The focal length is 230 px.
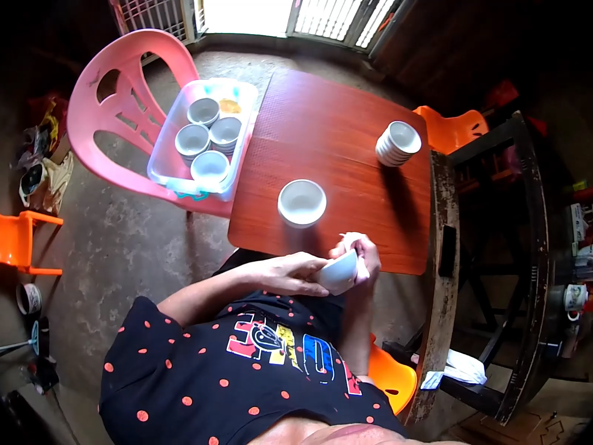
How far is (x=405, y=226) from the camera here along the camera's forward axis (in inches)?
24.75

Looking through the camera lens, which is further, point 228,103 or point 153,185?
point 228,103

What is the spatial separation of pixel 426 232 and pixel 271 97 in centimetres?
63.1

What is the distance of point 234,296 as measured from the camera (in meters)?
0.334

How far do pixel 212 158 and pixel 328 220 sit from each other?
1.156ft

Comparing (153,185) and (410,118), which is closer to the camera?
(153,185)

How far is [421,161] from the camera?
67.1cm

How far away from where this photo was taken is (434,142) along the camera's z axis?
1.051 meters

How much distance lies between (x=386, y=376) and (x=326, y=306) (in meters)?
0.419

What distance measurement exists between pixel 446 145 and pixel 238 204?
120.8 cm

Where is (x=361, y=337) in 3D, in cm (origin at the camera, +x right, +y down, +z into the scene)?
(12.2, 21.8, 37.9)

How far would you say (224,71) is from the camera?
1.182 meters

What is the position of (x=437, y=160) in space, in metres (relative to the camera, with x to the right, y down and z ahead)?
(0.542, -0.237, 0.732)

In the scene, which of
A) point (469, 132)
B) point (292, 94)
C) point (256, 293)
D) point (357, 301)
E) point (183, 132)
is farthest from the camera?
point (469, 132)

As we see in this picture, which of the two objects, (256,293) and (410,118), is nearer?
(256,293)

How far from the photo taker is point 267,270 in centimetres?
32.2

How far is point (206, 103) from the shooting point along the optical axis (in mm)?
588

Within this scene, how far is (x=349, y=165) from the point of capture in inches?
24.32

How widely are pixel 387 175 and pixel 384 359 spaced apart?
0.687 metres

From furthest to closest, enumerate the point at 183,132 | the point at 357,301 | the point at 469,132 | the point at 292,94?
the point at 469,132 → the point at 292,94 → the point at 183,132 → the point at 357,301

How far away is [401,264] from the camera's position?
1.990 ft

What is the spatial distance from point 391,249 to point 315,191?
0.285 m

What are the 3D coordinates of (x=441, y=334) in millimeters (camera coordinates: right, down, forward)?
(516, 405, 624)
